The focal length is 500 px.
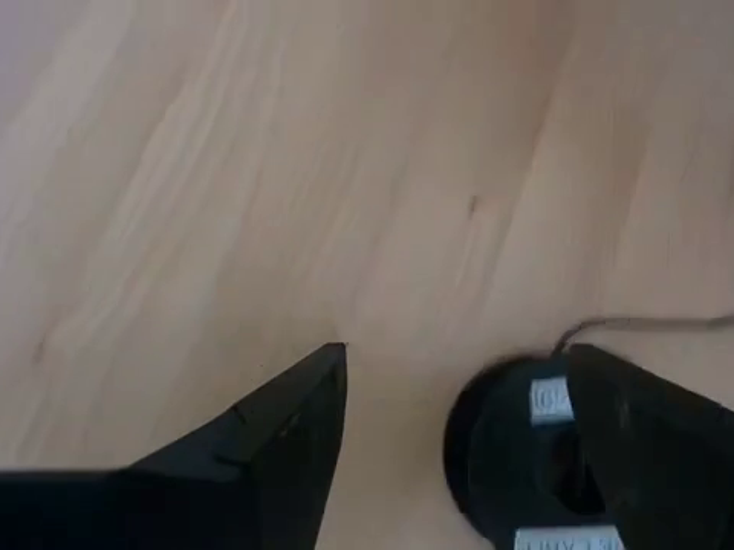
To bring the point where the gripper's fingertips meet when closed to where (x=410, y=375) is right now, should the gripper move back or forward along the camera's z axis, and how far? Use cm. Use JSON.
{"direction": "forward", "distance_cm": 6.0}

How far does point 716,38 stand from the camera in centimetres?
20.5

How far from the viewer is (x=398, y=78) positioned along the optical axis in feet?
0.623

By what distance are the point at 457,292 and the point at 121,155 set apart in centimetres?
12.5

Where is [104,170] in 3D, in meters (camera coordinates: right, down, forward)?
(-0.088, -0.035, 0.175)

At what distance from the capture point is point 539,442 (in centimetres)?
13.4

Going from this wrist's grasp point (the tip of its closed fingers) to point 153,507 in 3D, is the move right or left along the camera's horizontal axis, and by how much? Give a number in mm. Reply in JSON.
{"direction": "left", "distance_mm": 37}

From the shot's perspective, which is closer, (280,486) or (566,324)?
(280,486)

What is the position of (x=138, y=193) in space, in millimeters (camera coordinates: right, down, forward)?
(-76, -28, 174)

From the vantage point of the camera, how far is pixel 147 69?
0.184m

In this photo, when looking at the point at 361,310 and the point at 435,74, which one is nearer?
the point at 361,310

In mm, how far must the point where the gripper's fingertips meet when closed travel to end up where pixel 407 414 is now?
63

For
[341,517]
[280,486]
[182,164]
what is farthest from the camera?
[182,164]

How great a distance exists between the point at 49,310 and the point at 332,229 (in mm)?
93

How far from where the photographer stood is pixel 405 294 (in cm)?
17.3

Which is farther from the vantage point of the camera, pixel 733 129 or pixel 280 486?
pixel 733 129

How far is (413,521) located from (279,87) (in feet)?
0.519

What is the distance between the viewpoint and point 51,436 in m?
0.157

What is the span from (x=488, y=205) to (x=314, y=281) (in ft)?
0.229

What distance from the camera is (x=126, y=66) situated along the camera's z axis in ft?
0.601

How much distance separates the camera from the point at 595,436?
8.7 centimetres

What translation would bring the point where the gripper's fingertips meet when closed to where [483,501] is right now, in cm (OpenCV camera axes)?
(1.2, 4.2, 2.5)

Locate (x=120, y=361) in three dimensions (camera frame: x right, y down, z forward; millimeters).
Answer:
(-77, 27, 163)

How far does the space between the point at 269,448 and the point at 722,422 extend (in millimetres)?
62

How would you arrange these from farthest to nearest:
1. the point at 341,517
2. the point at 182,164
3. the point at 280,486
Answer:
1. the point at 182,164
2. the point at 341,517
3. the point at 280,486

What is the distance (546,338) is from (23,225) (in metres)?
0.179

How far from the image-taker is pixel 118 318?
16.6 cm
